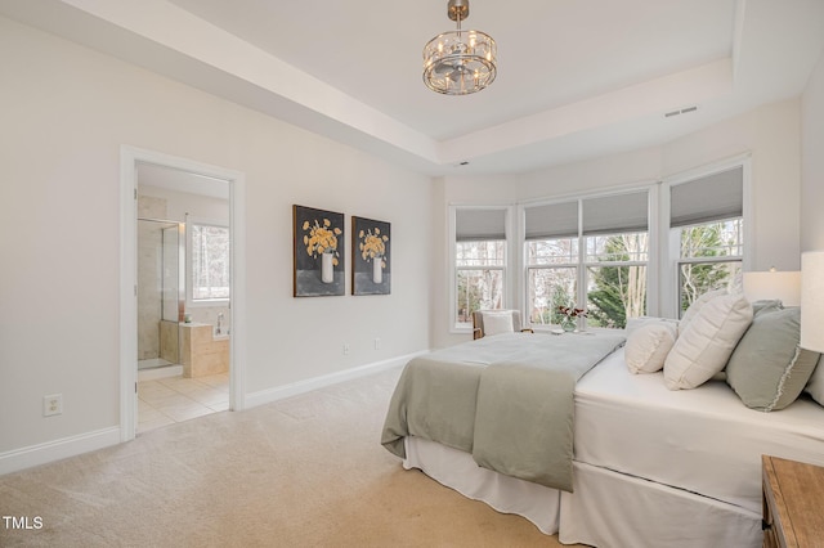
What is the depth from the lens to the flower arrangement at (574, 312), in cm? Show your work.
Edge pixels: (557, 310), (587, 314)
Real size across the view ≈ 36.5 cm
Apparent size = √((587 - 557)² + (314 - 310)²) = 30 px
Focal length ≈ 380 px
Depth = focal length · real size / apparent size = 380 · 36.5 / 30 = 462.3 cm
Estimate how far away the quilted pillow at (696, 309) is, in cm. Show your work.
Edge pixels: (677, 331), (725, 290)
Real size across the view ≈ 41.2 cm
Apparent size = √((725 - 677)² + (331 - 290)²) = 63 px
Depth = focal length · real size / apparent size = 380 · 41.2 / 63 = 248.5 cm
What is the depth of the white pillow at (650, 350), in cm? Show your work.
Edge pixels: (651, 320), (651, 373)
Real size across the view ≈ 28.9 cm
Apparent size = 373 - 320 = 53 px
Depth = focal length · real size / apparent size = 380 · 28.9 / 53 = 207.2 cm
